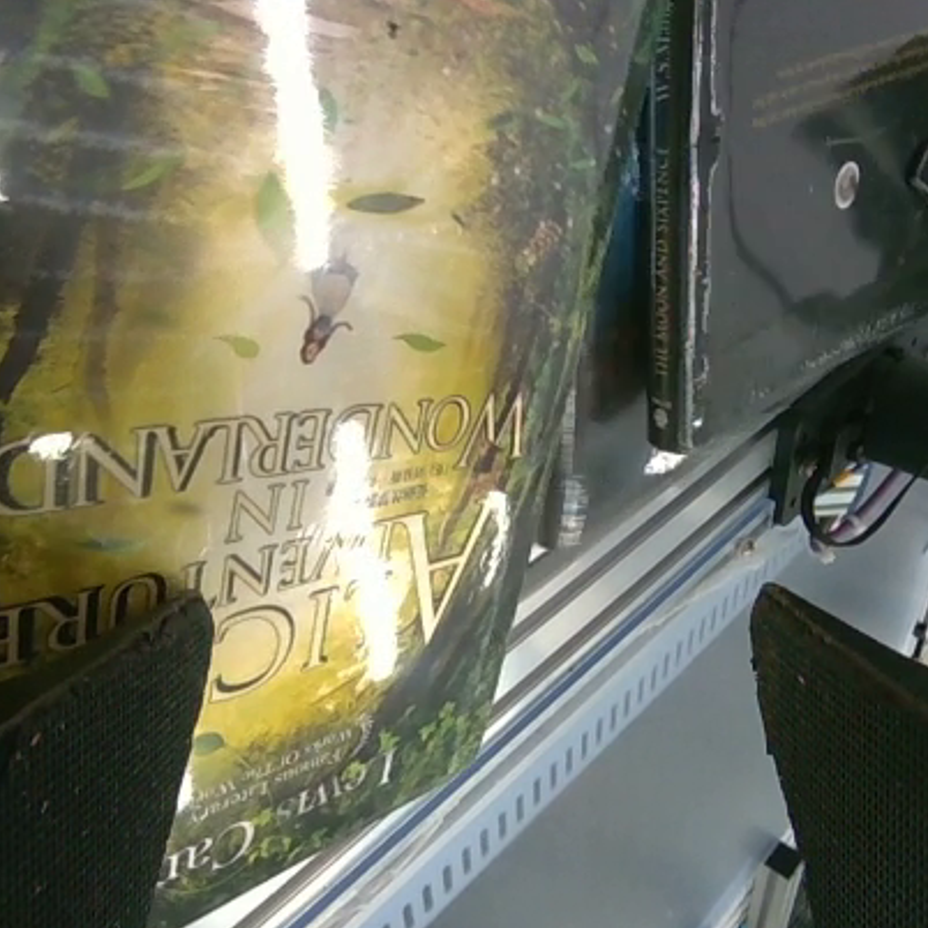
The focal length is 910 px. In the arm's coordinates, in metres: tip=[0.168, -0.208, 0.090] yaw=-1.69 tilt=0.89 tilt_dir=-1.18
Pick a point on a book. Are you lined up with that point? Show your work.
Book: at (197, 234)
Where the gripper would land if lowered vertically: (343, 532)
Error right in the image ≈ -0.023 m
Error up in the image ≈ 0.060 m
Image right, in the arm's axes = (cos(yaw), sin(yaw)) = (cos(-1.69), sin(-1.69)) = (-0.119, -0.993)
Image up, in the arm's axes = (-sin(yaw), cos(yaw)) = (0.993, -0.119)
Move = error right × image right + error up × image up = -0.023 × (-0.119, -0.993) + 0.060 × (0.993, -0.119) = (0.062, 0.016) m
Target = tip + move = (0.168, -0.208) + (0.062, 0.016) = (0.230, -0.192) m
Length of the move = √(0.062² + 0.016²) = 0.064 m
Lined up (within 0.02 m)? 0.064 ≥ 0.02, so no
